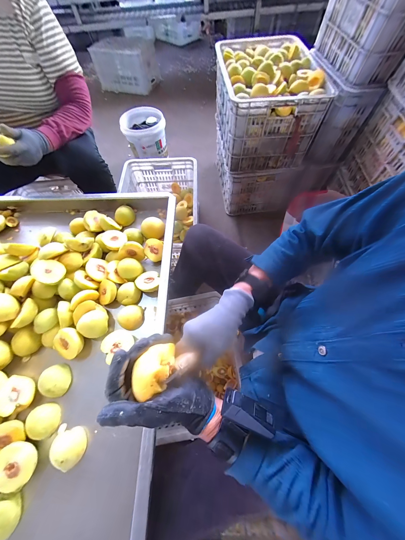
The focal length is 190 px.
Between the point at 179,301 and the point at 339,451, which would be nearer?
the point at 339,451

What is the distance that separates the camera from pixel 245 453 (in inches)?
9.45

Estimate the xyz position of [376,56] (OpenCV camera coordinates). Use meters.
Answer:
(0.522, -0.641, 0.570)

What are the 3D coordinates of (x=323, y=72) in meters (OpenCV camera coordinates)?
(0.439, -0.716, 0.690)

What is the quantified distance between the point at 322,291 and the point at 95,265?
1.640ft

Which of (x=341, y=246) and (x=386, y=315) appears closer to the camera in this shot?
(x=386, y=315)

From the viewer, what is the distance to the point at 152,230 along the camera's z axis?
1.810 feet

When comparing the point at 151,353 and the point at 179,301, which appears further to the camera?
the point at 179,301

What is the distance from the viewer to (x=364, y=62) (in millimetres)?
588

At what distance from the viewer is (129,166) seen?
0.970 metres

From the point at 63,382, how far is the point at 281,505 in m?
0.430

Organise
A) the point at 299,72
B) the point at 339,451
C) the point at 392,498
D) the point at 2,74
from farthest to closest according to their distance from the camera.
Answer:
the point at 299,72, the point at 2,74, the point at 339,451, the point at 392,498

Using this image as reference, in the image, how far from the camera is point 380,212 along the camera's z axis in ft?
0.742

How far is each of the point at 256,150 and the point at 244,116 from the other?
5.82 inches

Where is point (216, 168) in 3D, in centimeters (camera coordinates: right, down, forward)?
(9.5, -70.4, 132.2)

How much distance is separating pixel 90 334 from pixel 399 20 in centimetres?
112.9

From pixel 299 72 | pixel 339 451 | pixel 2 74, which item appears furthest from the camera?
pixel 299 72

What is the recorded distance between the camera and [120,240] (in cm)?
52.7

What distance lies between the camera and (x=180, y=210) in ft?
3.075

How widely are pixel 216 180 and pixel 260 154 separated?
0.524 meters

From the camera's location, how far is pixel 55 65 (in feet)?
2.013

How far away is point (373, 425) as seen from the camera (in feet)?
0.572

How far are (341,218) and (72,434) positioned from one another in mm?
609
